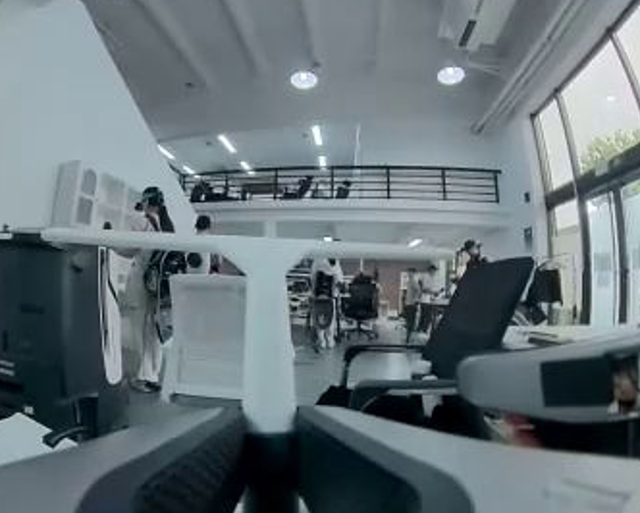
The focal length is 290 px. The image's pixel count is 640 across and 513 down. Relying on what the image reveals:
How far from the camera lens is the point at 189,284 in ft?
3.145

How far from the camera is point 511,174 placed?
16.869 feet

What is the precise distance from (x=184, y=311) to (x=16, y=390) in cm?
85.3

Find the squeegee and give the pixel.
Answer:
(266, 330)

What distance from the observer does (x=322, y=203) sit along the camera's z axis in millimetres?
5670

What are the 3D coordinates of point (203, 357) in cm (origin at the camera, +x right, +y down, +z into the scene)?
(-44.6, 40.2, 103.8)

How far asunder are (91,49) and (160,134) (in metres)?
4.116

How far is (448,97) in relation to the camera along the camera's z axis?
222.36 inches

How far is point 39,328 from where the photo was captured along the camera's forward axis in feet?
2.706

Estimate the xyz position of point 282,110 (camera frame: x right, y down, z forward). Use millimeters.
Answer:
(-706, -3066, 5710)

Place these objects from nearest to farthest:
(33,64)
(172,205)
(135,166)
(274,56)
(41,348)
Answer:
1. (41,348)
2. (33,64)
3. (135,166)
4. (172,205)
5. (274,56)

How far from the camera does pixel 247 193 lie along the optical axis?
6.172 m

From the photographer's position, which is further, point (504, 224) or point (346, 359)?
point (504, 224)

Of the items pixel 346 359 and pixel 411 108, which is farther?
pixel 411 108

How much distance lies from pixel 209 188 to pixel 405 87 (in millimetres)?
4785

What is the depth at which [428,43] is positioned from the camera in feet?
15.164

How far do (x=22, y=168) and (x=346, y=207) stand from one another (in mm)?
4993

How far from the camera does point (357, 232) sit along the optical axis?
6103 mm
